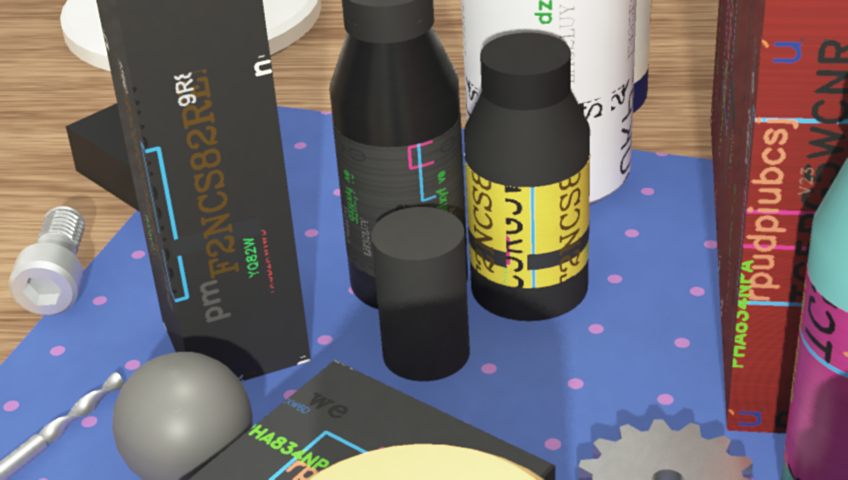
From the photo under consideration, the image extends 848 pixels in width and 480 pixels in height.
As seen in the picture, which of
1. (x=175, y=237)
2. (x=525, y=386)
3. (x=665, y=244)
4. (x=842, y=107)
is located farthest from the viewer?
(x=665, y=244)

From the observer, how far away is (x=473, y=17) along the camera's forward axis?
0.52 metres

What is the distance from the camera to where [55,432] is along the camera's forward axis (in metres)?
0.46

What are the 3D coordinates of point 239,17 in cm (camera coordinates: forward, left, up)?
(41.0, 5.4, 6.5)

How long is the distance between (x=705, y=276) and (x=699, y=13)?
0.22 m

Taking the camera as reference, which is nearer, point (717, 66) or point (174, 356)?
point (174, 356)

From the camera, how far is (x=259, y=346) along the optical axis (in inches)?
18.77

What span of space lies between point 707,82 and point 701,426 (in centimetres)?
23.0

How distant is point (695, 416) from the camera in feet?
1.50

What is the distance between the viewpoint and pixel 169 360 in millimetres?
428

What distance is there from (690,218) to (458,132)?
0.12 metres

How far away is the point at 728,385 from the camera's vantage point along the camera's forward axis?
0.45 m

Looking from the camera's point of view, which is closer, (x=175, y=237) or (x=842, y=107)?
(x=842, y=107)

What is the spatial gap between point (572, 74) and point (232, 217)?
14.6cm

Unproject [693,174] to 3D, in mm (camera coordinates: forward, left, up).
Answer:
(573, -110, 27)

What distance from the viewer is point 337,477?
270 mm

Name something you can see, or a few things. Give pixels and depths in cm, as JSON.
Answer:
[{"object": "bottle", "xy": [527, 181], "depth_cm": 46.7}, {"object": "bolt", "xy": [50, 265], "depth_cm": 50.6}]

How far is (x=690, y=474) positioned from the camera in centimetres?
41.8
